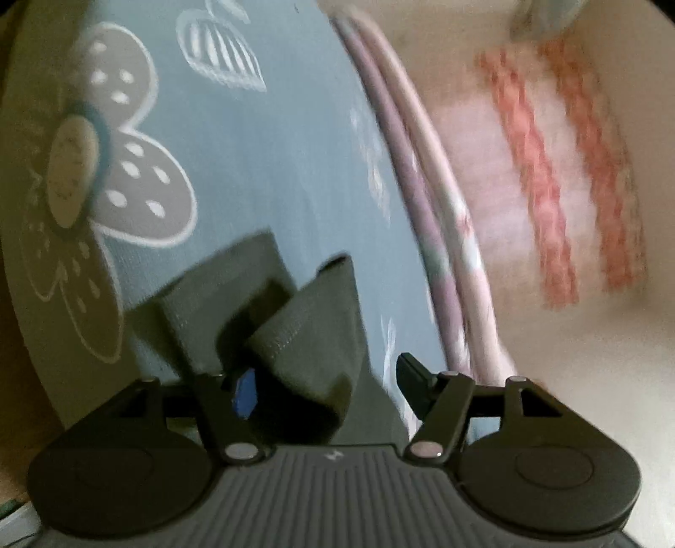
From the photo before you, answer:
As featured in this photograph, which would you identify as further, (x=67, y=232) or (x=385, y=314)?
(x=385, y=314)

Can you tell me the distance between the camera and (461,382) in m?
0.093

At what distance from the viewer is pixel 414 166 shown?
98.9 cm

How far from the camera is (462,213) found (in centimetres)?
100.1

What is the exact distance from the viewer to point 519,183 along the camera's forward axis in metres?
2.144

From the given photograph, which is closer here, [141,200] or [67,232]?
[67,232]

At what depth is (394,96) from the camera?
0.977m

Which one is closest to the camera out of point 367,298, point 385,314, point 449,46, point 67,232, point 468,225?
point 67,232

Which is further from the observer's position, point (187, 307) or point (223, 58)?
point (223, 58)

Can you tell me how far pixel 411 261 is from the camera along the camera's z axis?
732mm

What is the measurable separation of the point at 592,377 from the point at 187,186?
8.311 ft

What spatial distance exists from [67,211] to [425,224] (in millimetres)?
1036

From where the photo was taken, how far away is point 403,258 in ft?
2.072

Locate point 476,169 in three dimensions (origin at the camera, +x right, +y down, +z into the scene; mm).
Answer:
(1164, -923, 2234)

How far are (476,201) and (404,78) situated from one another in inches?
63.76

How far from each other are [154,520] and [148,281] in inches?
3.27

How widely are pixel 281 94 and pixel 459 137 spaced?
2.453m

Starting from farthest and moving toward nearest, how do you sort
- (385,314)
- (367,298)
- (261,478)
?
(385,314)
(367,298)
(261,478)

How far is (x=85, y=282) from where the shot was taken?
3.13 inches

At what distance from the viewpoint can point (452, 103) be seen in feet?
7.003

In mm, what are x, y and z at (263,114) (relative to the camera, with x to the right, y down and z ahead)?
(-51, -125, 204)

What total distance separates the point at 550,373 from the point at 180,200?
8.449 feet

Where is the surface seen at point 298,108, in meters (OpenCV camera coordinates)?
(-0.034, -0.170, 0.270)
